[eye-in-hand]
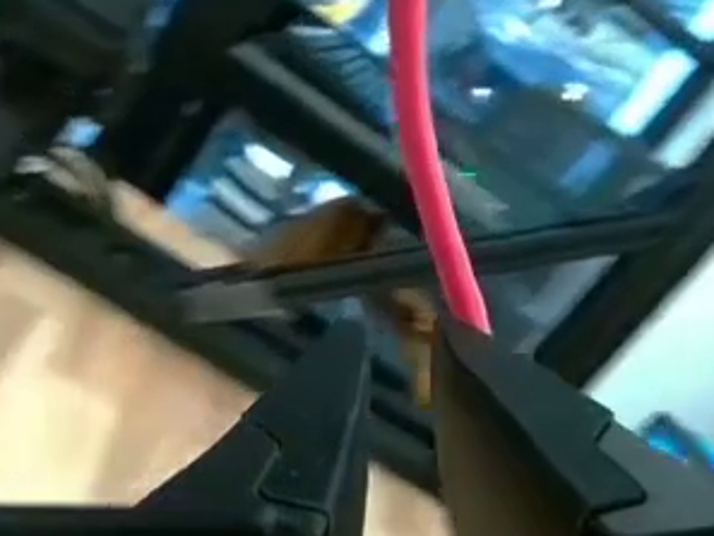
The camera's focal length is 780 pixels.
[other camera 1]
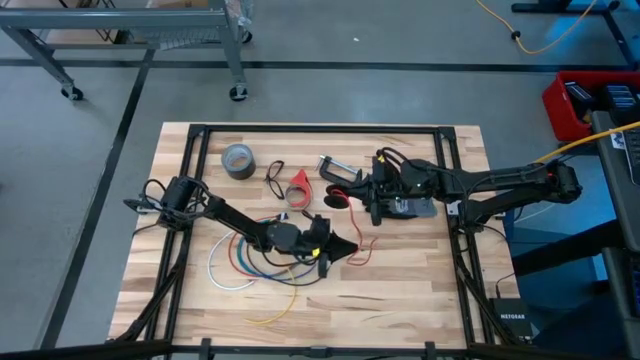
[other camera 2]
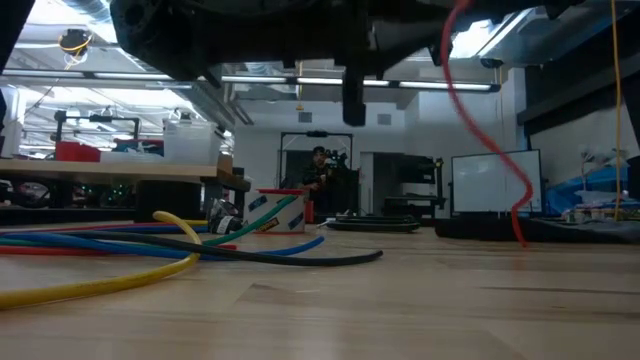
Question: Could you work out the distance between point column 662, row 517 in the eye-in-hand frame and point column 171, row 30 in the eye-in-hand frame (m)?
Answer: Roughly 0.80 m.

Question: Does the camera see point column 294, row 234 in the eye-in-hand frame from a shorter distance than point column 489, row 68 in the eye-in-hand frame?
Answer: Yes.

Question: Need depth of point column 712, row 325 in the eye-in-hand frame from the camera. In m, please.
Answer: Roughly 2.77 m.

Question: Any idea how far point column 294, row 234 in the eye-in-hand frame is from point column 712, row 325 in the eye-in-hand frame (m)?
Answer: Roughly 2.00 m.

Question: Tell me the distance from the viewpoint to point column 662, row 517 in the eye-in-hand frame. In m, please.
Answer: Roughly 0.06 m.

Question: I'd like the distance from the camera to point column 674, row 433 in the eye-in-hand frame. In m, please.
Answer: Roughly 2.72 m.

